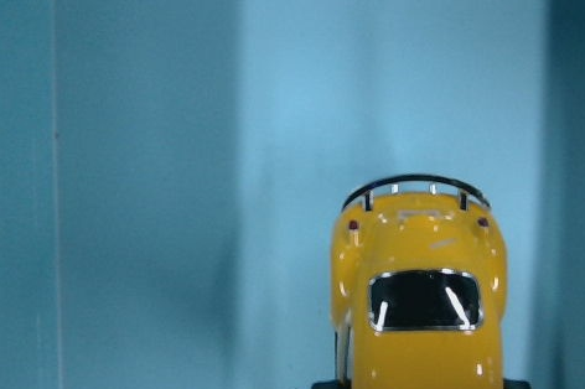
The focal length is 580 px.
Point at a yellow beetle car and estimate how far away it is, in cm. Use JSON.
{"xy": [419, 250], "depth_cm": 13.8}
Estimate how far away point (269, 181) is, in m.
0.190
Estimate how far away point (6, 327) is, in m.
0.162
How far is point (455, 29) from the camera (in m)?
0.190
